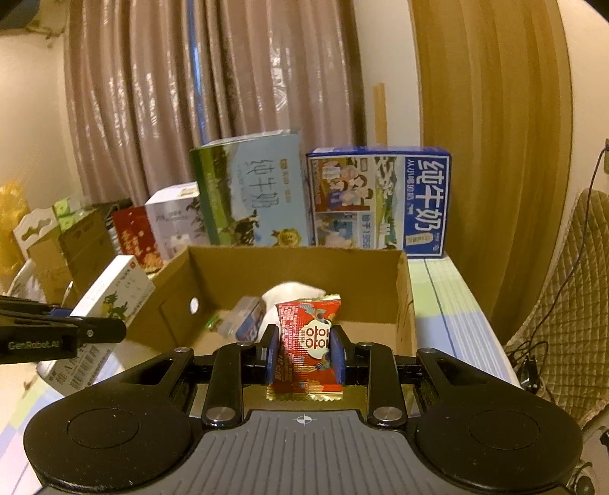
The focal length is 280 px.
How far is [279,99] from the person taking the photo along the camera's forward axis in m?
1.21

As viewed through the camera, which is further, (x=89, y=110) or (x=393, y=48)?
(x=89, y=110)

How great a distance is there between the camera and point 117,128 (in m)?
1.27

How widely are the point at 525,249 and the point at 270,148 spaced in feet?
2.49

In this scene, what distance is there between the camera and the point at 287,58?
3.650 ft

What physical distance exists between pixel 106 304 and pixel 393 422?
8.36 inches

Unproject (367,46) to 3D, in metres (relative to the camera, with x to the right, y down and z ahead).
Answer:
(0.261, -0.881, 0.894)

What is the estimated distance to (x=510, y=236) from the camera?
642 mm

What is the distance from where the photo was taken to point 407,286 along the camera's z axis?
293 millimetres

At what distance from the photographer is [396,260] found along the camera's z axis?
0.36m

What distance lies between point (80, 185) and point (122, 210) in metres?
1.51

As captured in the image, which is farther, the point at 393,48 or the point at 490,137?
the point at 393,48

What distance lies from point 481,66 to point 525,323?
745 mm

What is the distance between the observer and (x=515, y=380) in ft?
0.94

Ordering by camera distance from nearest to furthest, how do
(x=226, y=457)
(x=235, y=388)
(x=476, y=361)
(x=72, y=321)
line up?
1. (x=226, y=457)
2. (x=235, y=388)
3. (x=72, y=321)
4. (x=476, y=361)

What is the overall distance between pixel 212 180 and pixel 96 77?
1623mm

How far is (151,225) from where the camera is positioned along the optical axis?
1.829 ft

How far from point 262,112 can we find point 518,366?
1.49 meters

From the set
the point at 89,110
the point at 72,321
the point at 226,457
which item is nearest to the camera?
the point at 226,457

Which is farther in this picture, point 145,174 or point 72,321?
point 145,174

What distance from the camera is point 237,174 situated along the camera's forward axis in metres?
0.50

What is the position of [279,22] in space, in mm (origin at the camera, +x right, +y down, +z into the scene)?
(-116, -1168, 1012)

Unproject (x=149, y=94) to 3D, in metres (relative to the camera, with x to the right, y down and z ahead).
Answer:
(-0.856, -0.931, 1.199)
